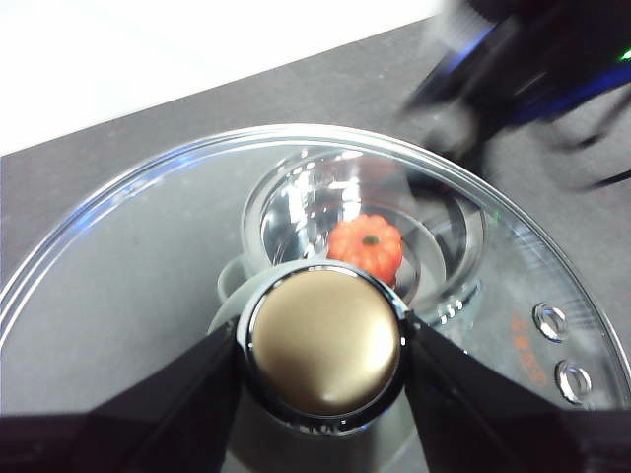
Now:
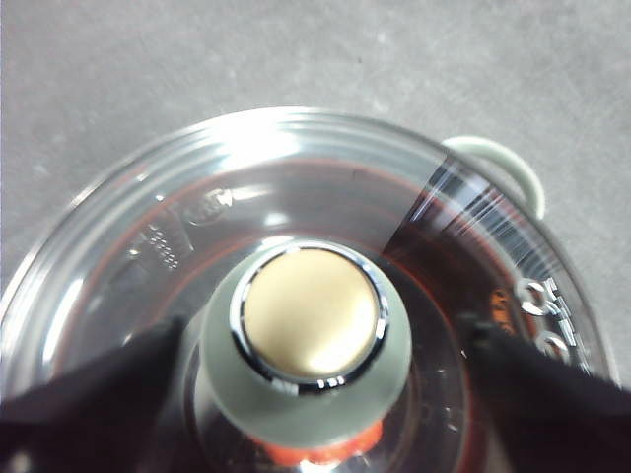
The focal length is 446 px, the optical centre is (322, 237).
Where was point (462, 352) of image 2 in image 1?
on the gripper
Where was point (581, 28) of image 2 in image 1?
[576, 117]
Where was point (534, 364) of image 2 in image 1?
on the gripper
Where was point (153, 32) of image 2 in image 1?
[302, 109]
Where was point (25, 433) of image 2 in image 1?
on the gripper
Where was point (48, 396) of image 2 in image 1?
on the gripper
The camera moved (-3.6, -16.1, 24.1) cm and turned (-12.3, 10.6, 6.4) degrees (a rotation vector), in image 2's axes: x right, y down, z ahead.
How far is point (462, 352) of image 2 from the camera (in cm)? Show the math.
Same point in image 1: it moves with the camera, so can't triangulate
Estimated depth ~ 13.0 cm
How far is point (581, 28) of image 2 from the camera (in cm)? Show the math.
Same point in image 1: (576, 117)
Lens distortion: small
Corrected for the turn = (576, 117) rotated by (12.3, -10.6, -6.4) degrees = (473, -3)
Parallax in x = 473 - 581 = -108 px
Pixels from centre = 473 - 322 = 151 px
Depth = (focal length * move right - pixels from centre * move ahead) / parallax = (446 * (-3.6) - 151 * 24.1) / (-108) = (-1605.6 - 3639.1) / (-108) = -5244.7 / (-108) = 48.6 cm
